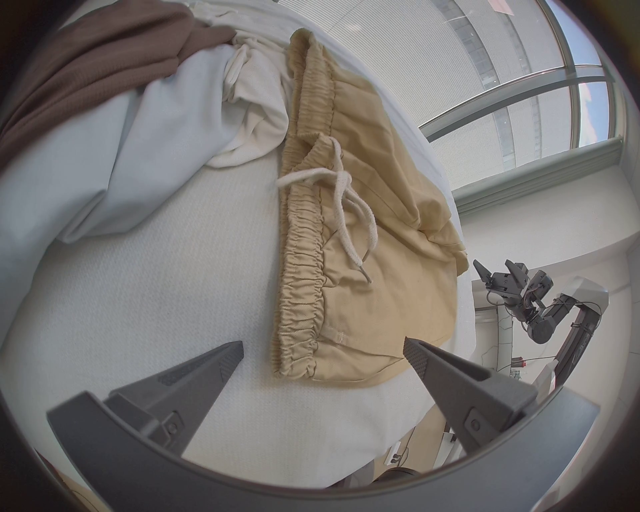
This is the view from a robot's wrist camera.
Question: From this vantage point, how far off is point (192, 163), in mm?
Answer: Looks like 81 millimetres.

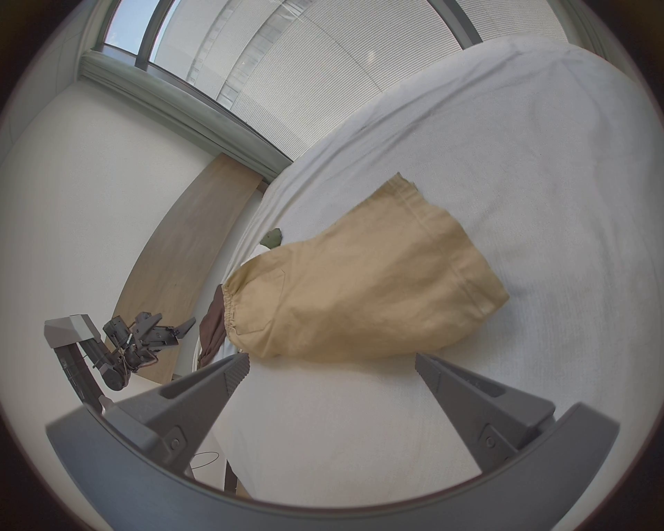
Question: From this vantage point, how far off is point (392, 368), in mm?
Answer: Looks like 150 millimetres.

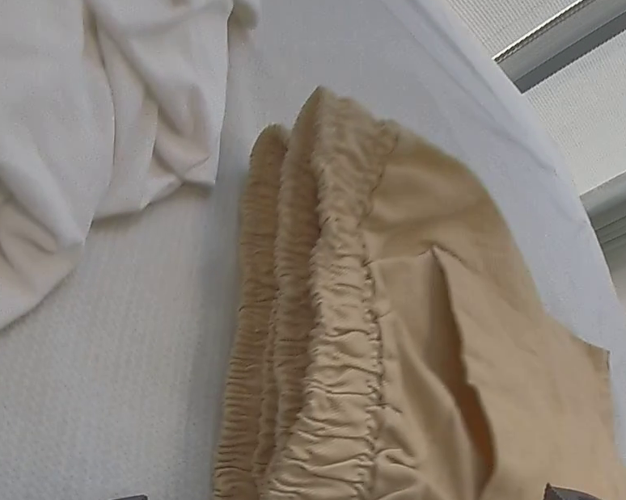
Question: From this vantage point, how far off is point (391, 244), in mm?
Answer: Looks like 158 millimetres.

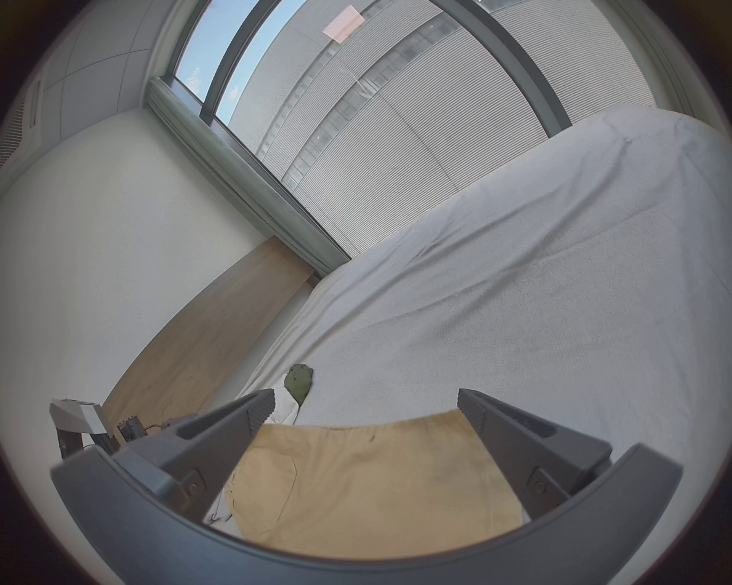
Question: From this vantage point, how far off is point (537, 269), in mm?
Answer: Looks like 208 millimetres.

